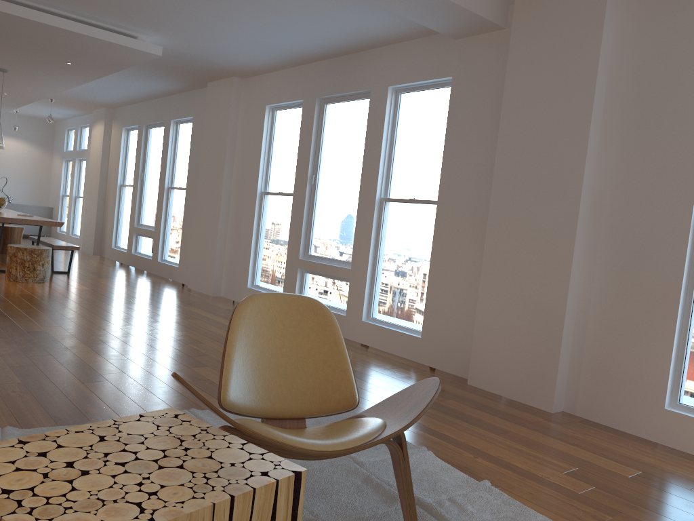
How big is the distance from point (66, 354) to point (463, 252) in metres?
2.92

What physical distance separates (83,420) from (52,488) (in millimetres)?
1927

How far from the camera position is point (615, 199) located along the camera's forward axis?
12.3 ft

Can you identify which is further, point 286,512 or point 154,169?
point 154,169

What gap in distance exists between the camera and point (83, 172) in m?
12.6

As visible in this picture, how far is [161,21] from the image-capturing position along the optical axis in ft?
17.9

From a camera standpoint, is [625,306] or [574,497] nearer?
[574,497]

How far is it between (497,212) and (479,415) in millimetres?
1450

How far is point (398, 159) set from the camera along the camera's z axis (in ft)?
17.7

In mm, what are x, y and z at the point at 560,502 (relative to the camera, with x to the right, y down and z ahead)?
(892, 1012, 2516)

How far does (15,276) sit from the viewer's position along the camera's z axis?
22.4 feet

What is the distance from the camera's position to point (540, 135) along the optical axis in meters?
4.04

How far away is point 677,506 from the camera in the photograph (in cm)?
261

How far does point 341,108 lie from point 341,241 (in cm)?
134

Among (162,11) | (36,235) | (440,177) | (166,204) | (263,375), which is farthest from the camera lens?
(36,235)

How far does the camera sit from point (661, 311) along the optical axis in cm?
351

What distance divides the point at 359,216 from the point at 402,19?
1.75 m

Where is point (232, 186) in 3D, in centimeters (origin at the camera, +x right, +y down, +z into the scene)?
(-143, -92, 748)

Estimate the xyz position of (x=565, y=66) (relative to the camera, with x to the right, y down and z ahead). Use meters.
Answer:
(1.43, -1.27, 3.92)

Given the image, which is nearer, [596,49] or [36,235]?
[596,49]

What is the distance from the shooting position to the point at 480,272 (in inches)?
178

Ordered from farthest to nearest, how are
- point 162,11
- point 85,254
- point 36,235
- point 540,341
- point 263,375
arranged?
point 36,235 > point 85,254 > point 162,11 > point 540,341 > point 263,375

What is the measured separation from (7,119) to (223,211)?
8822 mm
